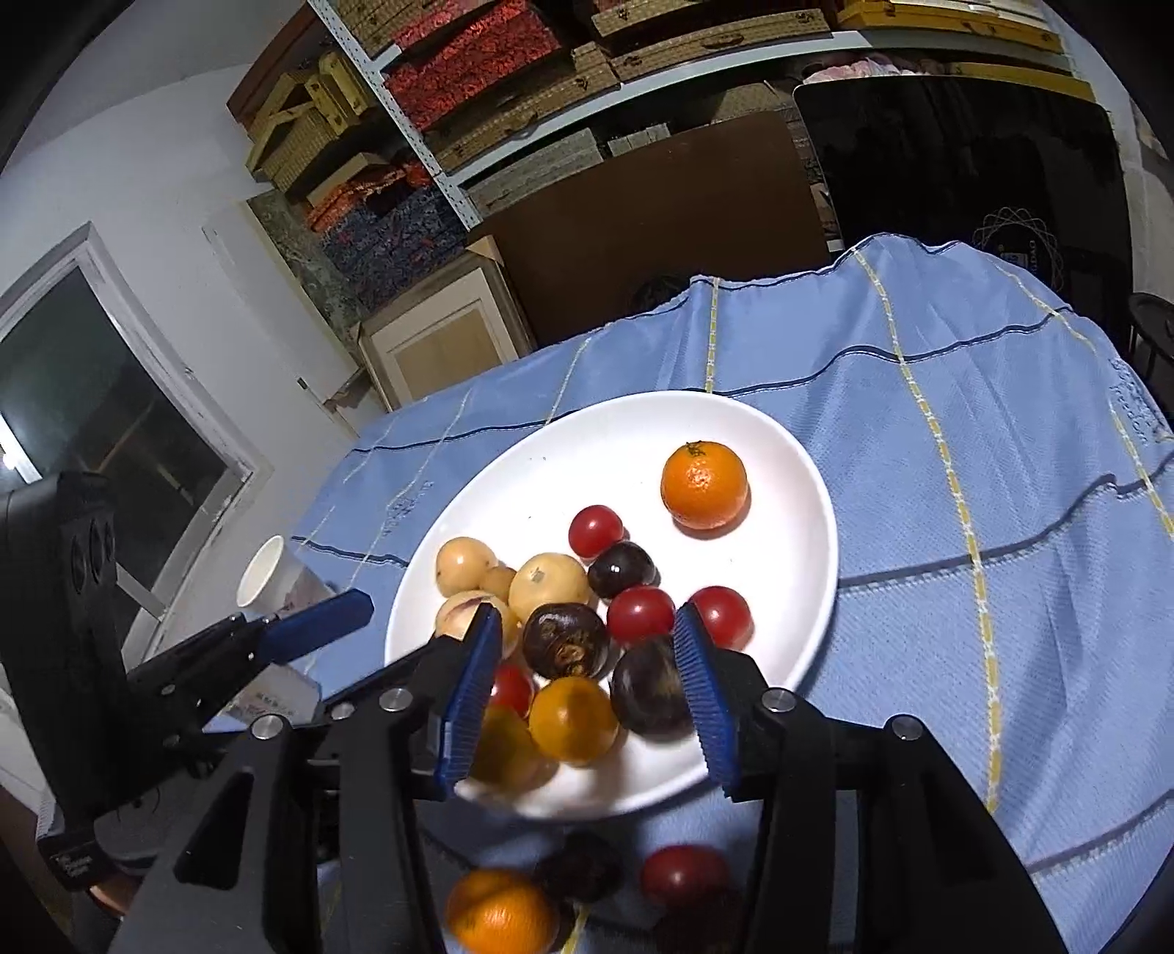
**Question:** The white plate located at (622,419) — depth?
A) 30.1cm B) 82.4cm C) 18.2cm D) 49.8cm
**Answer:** A

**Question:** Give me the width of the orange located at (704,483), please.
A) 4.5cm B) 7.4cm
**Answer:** A

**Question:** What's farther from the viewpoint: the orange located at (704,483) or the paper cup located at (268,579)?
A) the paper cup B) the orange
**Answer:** A

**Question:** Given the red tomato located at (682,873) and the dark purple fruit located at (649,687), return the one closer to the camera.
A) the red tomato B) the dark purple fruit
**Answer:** A

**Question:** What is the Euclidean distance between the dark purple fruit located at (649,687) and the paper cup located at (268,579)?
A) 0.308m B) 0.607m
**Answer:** A

